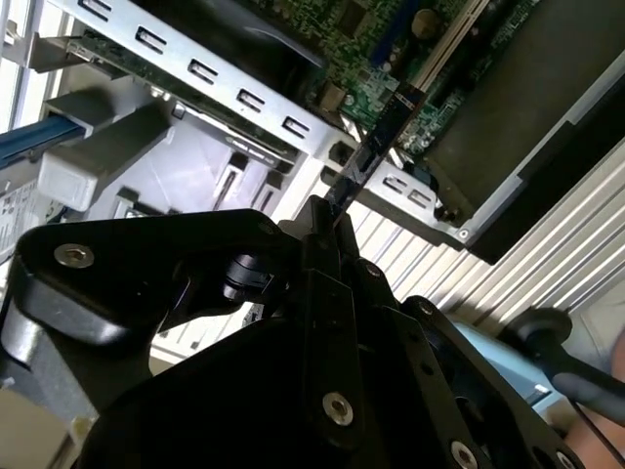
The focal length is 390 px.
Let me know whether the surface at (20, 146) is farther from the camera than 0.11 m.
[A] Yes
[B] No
A
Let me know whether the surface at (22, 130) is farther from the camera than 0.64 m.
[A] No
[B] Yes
A
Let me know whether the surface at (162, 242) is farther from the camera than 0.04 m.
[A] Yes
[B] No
A
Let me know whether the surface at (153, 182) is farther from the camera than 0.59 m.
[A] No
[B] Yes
A
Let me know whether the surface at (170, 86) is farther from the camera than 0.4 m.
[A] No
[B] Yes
A
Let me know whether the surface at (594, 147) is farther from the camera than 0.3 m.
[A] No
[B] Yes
A
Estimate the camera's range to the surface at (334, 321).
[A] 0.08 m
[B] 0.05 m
A
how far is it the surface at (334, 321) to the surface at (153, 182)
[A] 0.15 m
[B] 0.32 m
B
